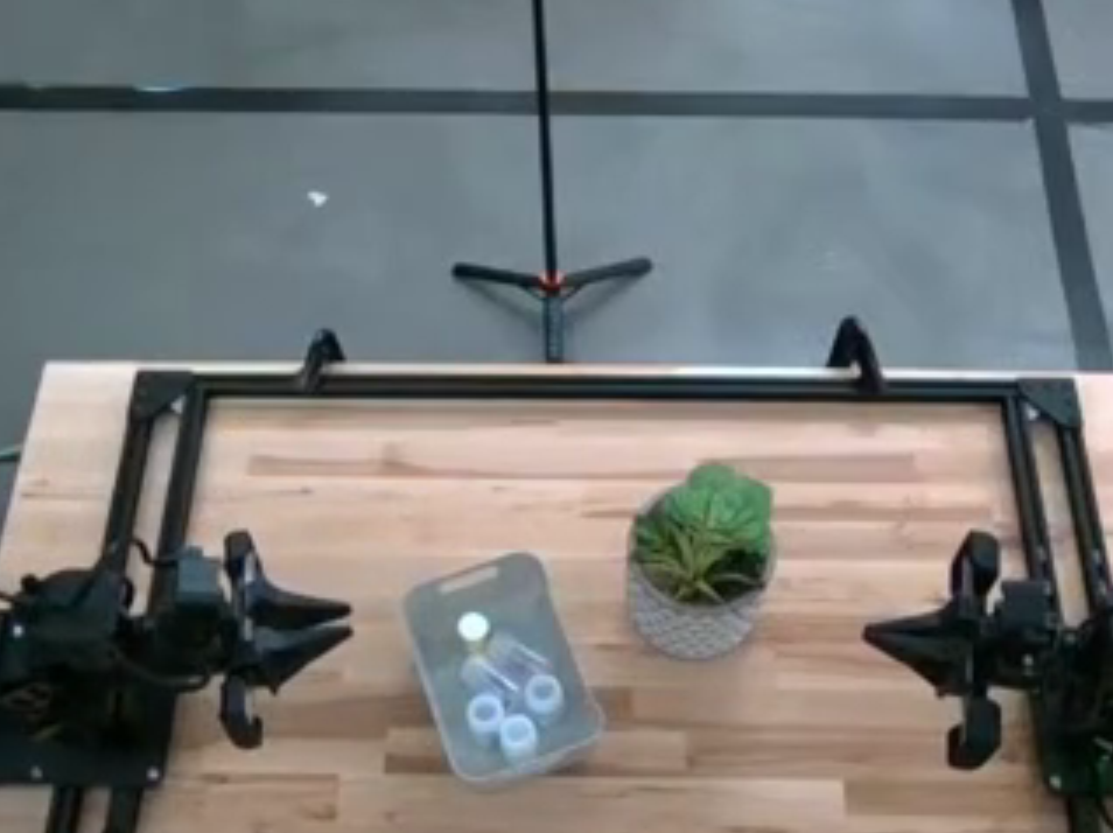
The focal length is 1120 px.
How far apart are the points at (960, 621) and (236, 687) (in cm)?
55.9
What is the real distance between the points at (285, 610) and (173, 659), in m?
0.094
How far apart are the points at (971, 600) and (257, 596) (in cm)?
57.1
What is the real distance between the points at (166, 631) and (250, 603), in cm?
7.0
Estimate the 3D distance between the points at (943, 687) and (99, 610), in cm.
63.5
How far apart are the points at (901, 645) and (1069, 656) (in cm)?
12.4
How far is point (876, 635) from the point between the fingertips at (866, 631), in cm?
1.1
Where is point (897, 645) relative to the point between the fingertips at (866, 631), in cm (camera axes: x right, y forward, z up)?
2.2, -1.3, -1.0
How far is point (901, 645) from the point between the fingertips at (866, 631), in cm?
3.0
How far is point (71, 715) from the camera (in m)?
0.911
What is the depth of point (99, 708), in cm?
91.6
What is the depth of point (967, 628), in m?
0.886
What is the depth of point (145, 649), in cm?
85.8
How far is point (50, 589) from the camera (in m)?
0.797
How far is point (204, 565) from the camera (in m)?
0.838
